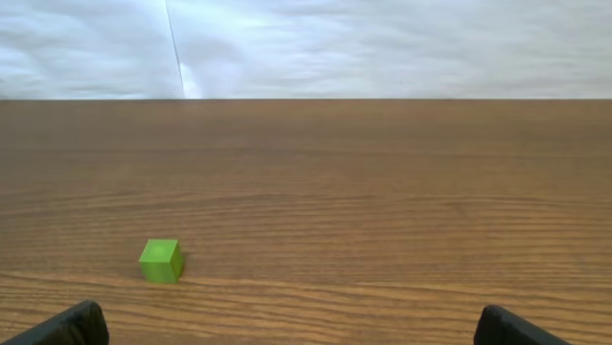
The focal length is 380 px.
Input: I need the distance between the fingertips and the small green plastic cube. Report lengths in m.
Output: Distance is 0.240 m.
